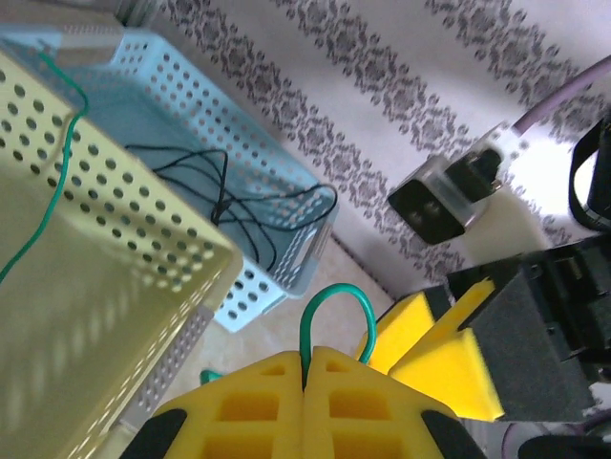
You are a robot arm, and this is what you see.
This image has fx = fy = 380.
From this vantage point, how far off is the yellow basket at x=134, y=215? -> The depth is 28.0cm.
Pixel x=554, y=390 and pixel x=328, y=60: which one is nearer to the camera? -> Should be pixel x=554, y=390.
Is it the case that pixel x=448, y=307 lies farther from the camera than pixel x=443, y=60? -> No.
What's the distance from my viewpoint to pixel x=524, y=266? -> Pixel x=524, y=266 sits about 15.5cm away.
Would you say pixel x=290, y=308 is behind pixel x=441, y=196, depth-wise, from the camera's view? -> Yes.
Give an estimate of the distance between pixel x=554, y=390 and the yellow basket at x=134, y=215. -> 27.0cm or so.
how far is pixel x=448, y=307 from pixel x=443, y=60 in real life -> ~41.6cm
